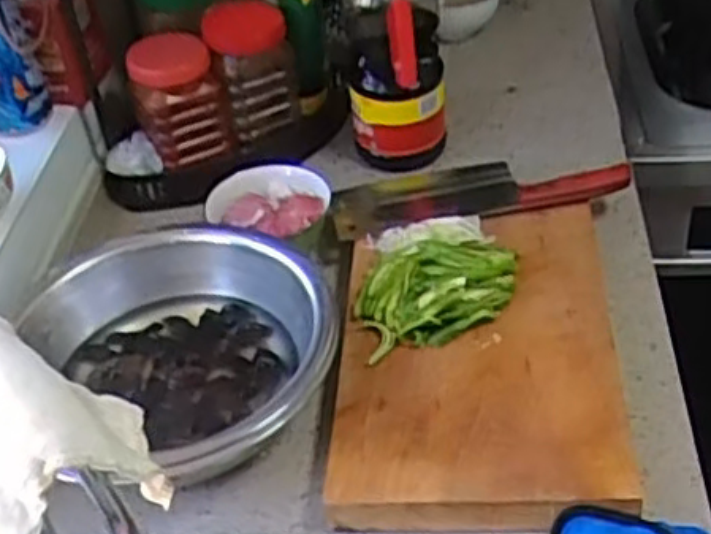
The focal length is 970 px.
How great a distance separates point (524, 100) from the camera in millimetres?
1190

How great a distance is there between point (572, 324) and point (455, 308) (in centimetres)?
10.5

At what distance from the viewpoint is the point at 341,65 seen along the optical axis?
45.52 inches

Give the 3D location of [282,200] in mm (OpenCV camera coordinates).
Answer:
(-73, -67, 990)

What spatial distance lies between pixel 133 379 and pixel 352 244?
0.805 feet

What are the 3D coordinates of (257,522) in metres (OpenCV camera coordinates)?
(-0.077, 0.201, 0.769)

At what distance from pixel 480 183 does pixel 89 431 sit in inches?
25.34

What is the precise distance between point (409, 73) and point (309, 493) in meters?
0.46

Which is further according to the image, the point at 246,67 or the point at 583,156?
the point at 583,156

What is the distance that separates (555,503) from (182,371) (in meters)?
0.35

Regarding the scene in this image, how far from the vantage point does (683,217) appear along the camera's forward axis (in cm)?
115.9

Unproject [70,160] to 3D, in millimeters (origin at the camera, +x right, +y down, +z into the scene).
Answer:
(-293, -109, 1037)

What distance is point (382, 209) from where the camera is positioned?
1.07 metres

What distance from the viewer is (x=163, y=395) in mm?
844

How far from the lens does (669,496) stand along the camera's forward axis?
749mm

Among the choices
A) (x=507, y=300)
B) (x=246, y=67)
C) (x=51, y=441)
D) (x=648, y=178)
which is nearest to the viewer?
(x=51, y=441)

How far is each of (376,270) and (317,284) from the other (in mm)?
60

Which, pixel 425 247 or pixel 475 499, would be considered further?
pixel 425 247

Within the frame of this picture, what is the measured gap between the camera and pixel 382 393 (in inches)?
31.74

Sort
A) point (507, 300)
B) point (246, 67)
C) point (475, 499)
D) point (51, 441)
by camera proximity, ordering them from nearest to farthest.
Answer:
point (51, 441) < point (475, 499) < point (507, 300) < point (246, 67)

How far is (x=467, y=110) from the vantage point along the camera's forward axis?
1.21 meters

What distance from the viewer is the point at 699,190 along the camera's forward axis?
1128 mm

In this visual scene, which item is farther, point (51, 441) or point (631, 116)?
point (631, 116)
